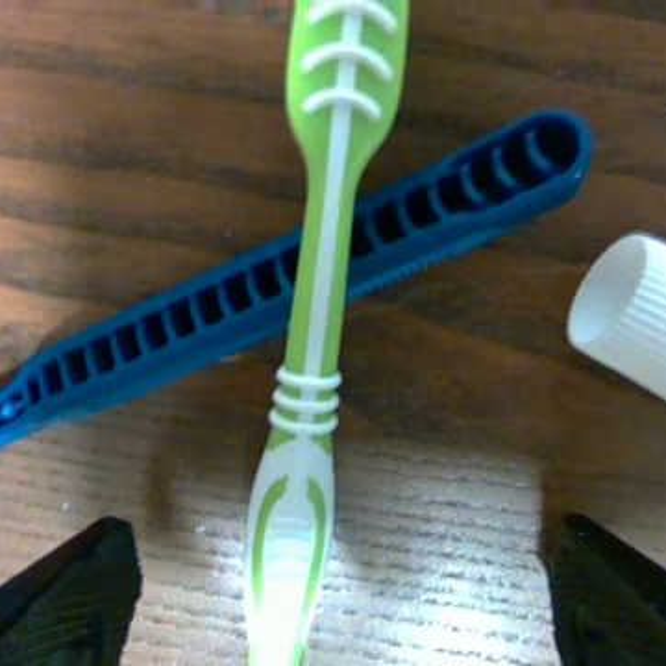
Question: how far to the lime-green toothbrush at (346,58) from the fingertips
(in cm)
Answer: I estimate 7.1 cm.

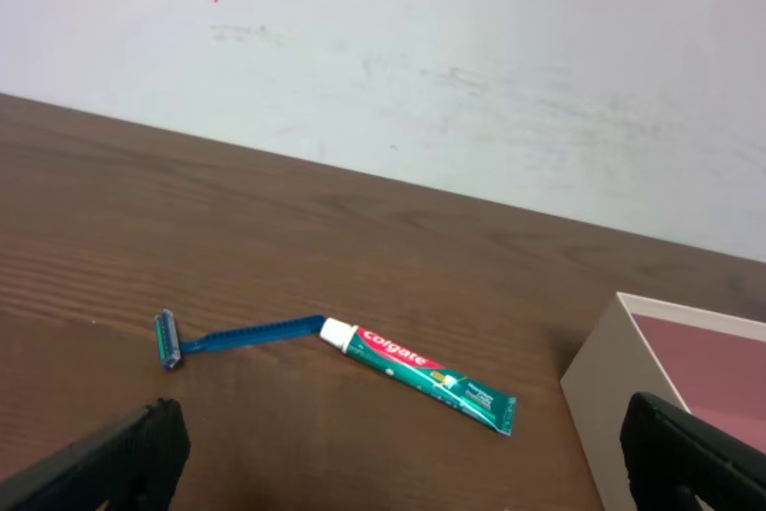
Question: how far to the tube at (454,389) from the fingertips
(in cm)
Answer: I estimate 22.9 cm.

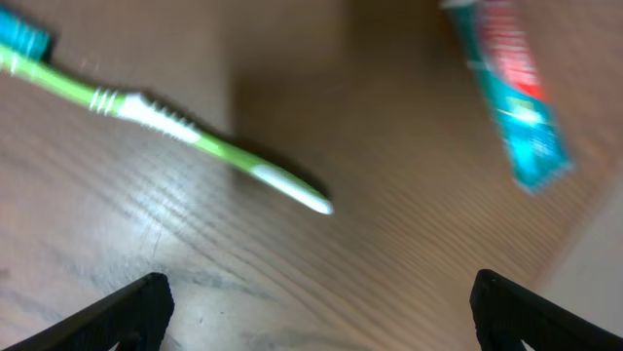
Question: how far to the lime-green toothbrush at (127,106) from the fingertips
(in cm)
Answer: I estimate 12.7 cm.

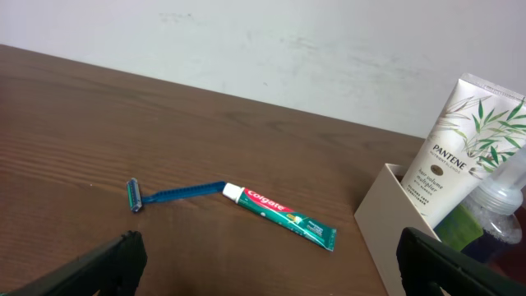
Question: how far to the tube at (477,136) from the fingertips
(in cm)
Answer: I estimate 24.0 cm.

